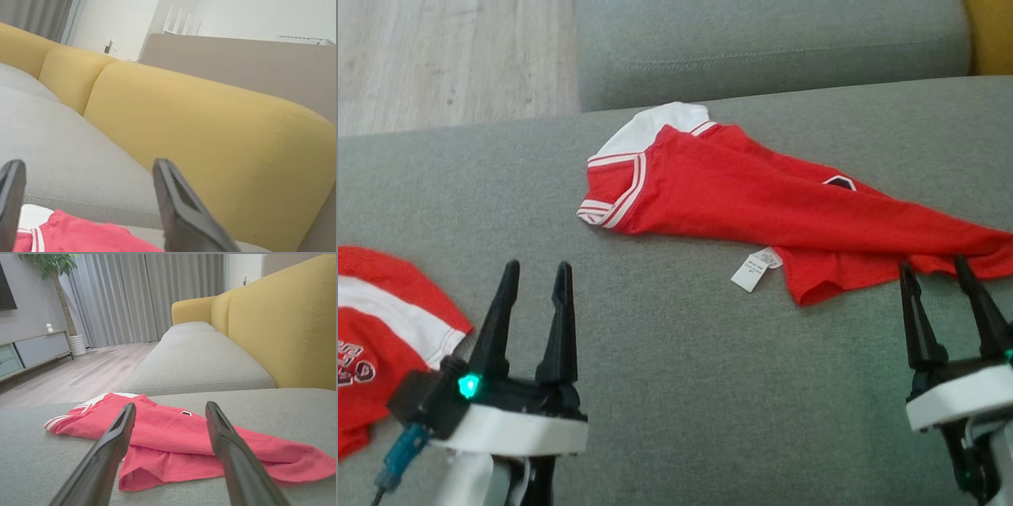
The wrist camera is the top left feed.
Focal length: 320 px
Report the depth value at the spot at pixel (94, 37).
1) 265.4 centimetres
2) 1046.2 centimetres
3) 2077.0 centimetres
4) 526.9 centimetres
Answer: 1)
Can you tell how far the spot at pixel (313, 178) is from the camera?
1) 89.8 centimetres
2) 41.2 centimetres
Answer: 1)
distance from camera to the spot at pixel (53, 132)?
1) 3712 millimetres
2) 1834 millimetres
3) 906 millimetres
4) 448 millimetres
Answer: 3)
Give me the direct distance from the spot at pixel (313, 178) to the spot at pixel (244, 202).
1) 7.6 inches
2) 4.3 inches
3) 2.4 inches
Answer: 1)
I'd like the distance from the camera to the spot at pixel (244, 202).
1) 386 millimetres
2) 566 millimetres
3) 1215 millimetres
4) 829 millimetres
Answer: 4)
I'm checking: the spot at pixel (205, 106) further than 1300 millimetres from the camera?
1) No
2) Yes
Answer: 1)
